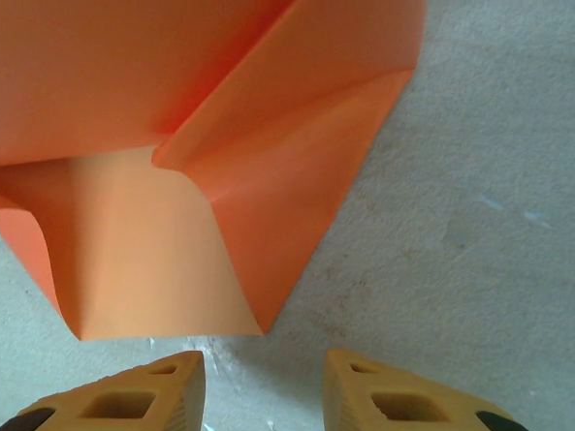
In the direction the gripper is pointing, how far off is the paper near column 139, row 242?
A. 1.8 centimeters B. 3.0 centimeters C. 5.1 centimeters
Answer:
B.
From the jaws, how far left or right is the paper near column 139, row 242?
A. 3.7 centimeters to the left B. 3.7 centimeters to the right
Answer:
A.
